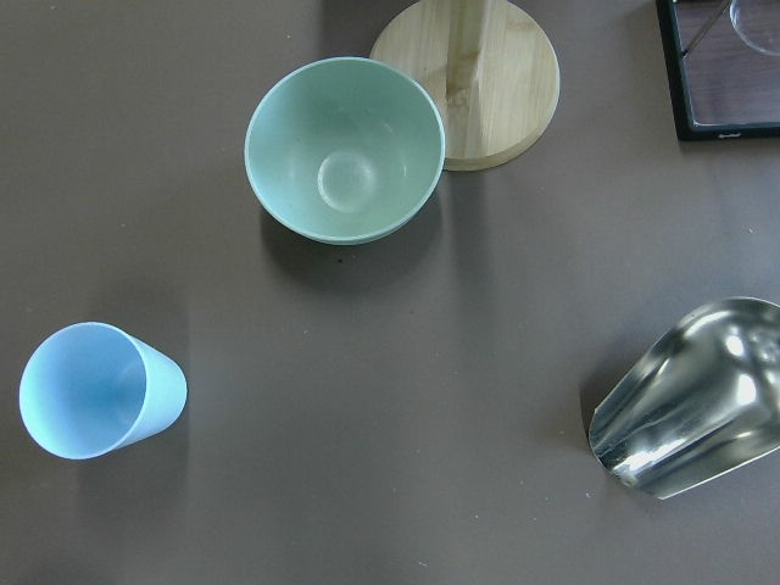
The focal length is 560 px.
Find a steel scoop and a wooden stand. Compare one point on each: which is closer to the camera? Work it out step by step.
Steel scoop: at (691, 413), depth ~ 36.6 cm
Wooden stand: at (485, 73), depth ~ 43.6 cm
Compare the depths: 36.6 < 43.6
Closer: steel scoop
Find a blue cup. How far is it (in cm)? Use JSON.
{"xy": [99, 390], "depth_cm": 38.9}
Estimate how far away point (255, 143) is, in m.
0.385
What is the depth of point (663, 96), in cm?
43.9
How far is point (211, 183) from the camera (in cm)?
43.7
